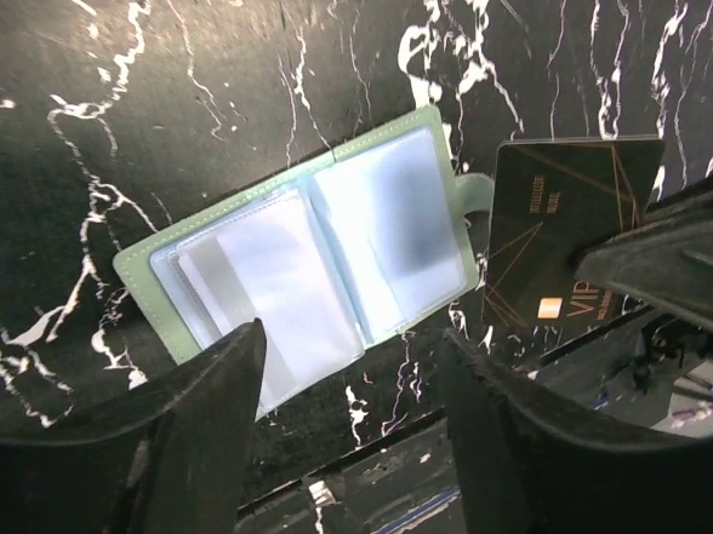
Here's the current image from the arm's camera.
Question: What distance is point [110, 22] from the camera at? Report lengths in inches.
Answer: approximately 6.5 inches

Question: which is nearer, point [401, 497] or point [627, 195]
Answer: point [627, 195]

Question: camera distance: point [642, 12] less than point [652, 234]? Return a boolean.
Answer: false

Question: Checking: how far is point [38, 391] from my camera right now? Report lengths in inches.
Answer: approximately 7.3 inches

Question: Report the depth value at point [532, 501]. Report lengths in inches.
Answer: approximately 2.6 inches

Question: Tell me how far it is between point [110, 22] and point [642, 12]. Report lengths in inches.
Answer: approximately 11.4 inches

